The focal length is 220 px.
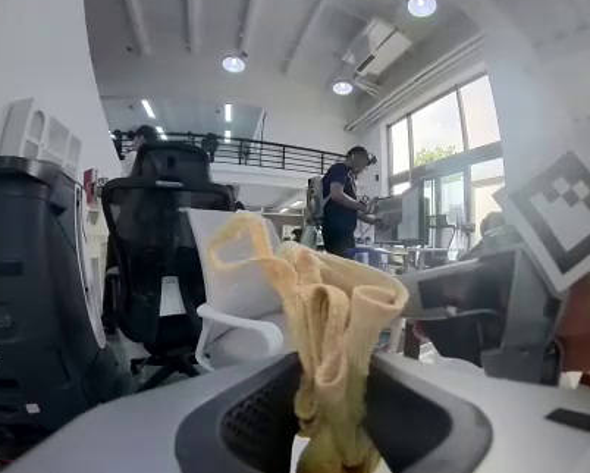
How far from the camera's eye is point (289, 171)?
224.56 inches

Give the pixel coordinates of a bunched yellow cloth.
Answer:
(325,344)

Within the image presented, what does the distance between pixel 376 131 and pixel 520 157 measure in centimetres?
382.6

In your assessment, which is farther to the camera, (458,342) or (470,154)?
(470,154)

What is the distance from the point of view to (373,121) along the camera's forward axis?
18.159 ft

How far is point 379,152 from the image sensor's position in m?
5.530

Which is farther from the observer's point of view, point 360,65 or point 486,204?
point 360,65

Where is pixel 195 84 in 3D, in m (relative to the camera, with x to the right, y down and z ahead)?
(-2.532, -3.770, 4.834)

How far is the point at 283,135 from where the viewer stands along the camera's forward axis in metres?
5.823

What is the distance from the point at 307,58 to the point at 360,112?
2072 millimetres

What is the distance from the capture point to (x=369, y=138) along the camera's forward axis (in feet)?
19.239

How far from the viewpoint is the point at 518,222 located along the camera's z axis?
8.1cm

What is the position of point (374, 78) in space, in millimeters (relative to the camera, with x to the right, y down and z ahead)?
(1897, -4011, 4734)

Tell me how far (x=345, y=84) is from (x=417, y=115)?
192.1cm

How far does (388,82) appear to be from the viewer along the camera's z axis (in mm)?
4587

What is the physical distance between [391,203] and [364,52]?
3929mm

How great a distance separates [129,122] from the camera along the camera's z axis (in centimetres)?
502.1

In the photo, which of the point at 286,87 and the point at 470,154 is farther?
the point at 286,87
